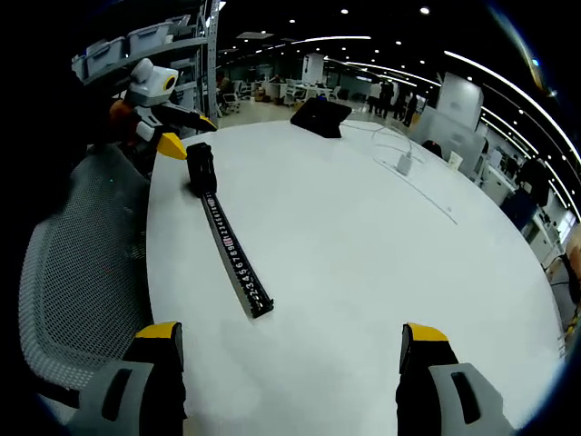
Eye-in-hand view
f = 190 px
Please report the distance between the lens and the spot at (288, 117).
The depth is 283.9 cm.
The spot at (421, 244) further away than the spot at (226, 264)?
Yep
If I drew a straight line from the spot at (274, 210) to the spot at (421, 244), how long would it be?
~26.0 cm
Say whether the spot at (251, 169) is located less than 80 cm from the camera that shot this.
Yep
From where this photo was taken, how far away is the spot at (297, 265)?
It's 23.5 cm away.
Depth to the spot at (302, 147), please.
Depth: 50.0 cm.
Checking: how far is the spot at (226, 264) from the spot at (302, 147)?
Straight line: 40.2 cm.
